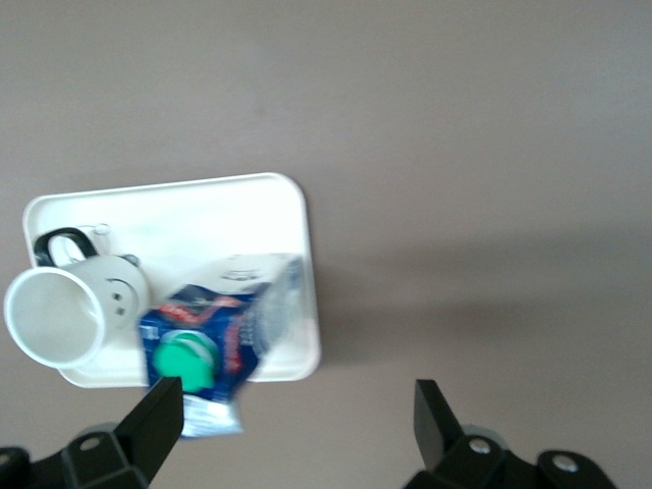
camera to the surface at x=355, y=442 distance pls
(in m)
Roughly 0.434 m from the viewpoint.

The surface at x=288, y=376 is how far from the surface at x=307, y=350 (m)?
0.035 m or so.

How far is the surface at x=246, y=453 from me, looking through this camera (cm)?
That's 45.0 cm.

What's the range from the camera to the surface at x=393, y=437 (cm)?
The depth is 42.8 cm.

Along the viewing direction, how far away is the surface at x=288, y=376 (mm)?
Close to 418 mm.

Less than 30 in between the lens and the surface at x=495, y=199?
yep

